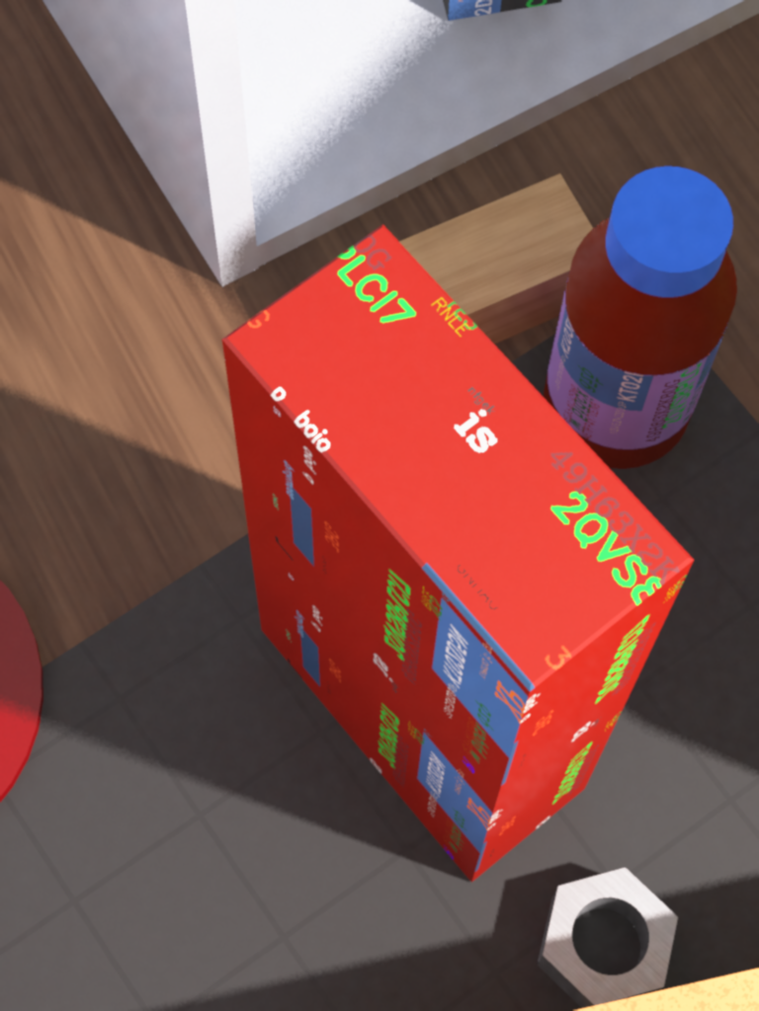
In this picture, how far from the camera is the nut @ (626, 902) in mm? The depth is 519 mm.
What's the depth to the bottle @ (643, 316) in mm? Roughly 501 mm.
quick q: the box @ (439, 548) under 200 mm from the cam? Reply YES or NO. NO
